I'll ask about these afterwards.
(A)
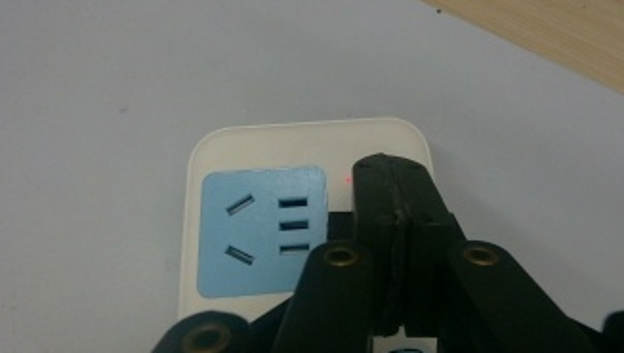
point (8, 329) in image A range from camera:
0.135 metres
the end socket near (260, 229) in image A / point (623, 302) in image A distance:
0.116 metres
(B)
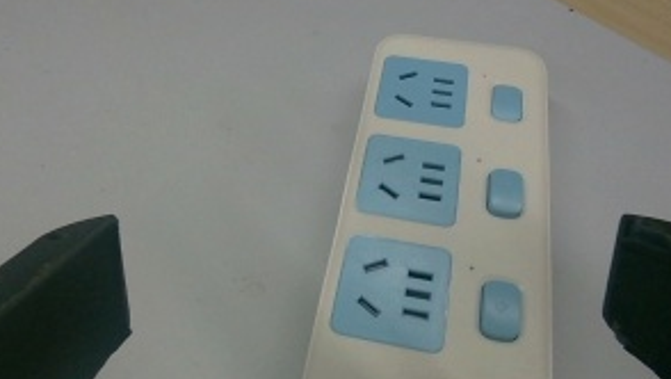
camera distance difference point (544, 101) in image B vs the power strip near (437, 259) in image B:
0.036 metres
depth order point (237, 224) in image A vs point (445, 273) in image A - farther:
point (237, 224) in image A
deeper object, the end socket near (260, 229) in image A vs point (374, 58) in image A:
point (374, 58) in image A
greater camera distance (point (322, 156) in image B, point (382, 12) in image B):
point (382, 12) in image B
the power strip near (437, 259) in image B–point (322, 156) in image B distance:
0.080 metres
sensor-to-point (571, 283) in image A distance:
0.128 metres
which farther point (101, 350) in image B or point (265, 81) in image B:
point (265, 81) in image B
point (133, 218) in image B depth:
0.203 metres
